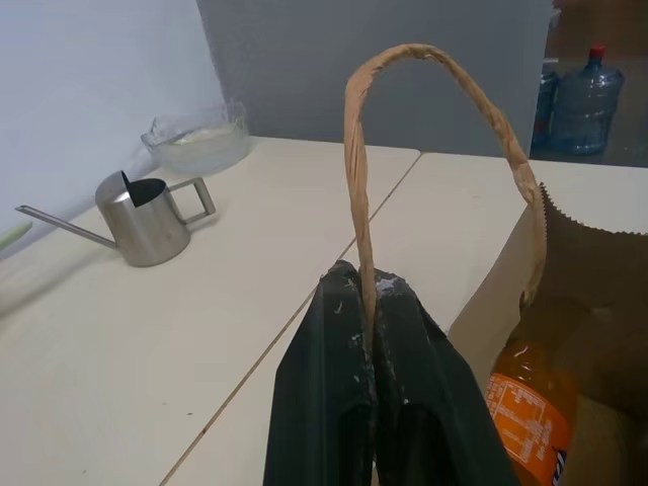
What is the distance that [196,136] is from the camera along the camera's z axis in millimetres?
658

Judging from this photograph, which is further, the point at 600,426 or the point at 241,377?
the point at 241,377

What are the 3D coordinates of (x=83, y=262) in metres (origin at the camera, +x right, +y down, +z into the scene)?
(-0.274, 0.020, 0.451)

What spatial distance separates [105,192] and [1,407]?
20.0cm

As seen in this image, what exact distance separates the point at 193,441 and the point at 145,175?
0.499 metres

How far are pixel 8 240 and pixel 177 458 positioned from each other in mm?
259

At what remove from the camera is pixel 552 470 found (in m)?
0.168

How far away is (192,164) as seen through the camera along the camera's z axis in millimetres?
578

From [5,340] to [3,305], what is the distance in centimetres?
6.5

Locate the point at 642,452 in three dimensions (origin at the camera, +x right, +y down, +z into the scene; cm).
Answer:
(16.4, 10.6, 20.3)

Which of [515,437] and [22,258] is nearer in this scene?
[515,437]

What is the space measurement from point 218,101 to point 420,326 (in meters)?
0.785

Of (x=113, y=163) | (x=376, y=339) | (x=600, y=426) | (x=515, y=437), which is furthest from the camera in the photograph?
(x=113, y=163)

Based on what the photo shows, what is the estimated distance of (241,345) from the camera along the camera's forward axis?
0.312m

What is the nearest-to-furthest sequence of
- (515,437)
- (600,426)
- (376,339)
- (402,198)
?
1. (376,339)
2. (515,437)
3. (600,426)
4. (402,198)

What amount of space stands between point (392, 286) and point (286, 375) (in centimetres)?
2.7

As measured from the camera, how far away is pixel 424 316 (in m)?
0.071

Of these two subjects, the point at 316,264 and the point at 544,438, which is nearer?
the point at 544,438

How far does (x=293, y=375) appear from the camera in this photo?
64 millimetres

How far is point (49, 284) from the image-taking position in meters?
0.427

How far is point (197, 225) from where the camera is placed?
0.475 meters

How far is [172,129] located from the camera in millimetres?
660

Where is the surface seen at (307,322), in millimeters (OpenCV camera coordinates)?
(-3, 14, 73)
